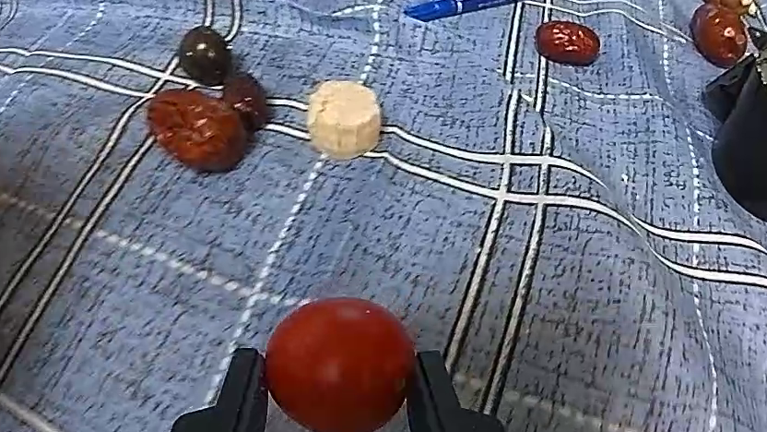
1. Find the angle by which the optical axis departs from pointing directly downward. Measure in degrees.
36
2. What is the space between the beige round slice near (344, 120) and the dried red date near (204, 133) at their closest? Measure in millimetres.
24
